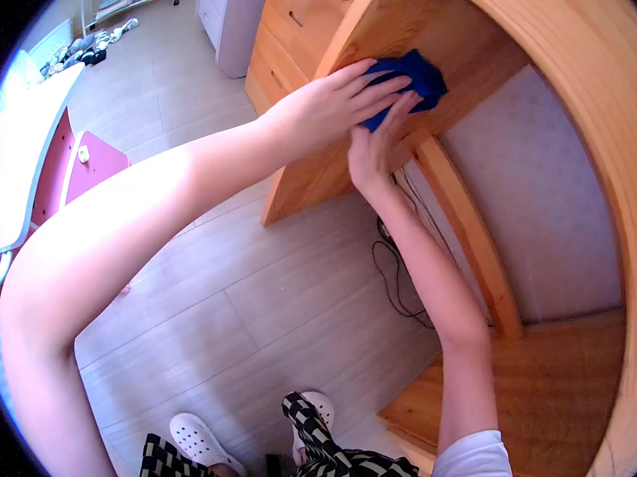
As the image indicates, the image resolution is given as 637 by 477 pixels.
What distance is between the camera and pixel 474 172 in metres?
0.476

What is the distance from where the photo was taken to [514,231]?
17.68 inches

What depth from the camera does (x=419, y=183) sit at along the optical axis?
709 mm

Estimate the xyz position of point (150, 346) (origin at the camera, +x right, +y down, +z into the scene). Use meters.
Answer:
(-0.395, 0.246, 0.430)

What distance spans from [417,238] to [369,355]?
1.449ft

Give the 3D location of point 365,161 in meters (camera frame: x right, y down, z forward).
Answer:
(0.053, -0.090, 0.272)

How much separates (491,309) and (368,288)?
353 mm

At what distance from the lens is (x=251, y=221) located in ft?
1.976

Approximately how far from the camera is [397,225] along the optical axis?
0.291m

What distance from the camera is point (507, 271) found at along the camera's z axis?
0.476 metres

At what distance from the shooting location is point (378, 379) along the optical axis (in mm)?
580

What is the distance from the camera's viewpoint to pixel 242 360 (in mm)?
502

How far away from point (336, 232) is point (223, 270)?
30.9 cm

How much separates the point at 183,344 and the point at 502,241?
0.790 meters

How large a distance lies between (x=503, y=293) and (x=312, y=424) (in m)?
0.538

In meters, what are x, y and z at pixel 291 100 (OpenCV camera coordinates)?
(-0.024, -0.113, 0.179)

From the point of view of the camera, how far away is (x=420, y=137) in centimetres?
50.1

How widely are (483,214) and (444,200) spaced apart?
0.107 meters
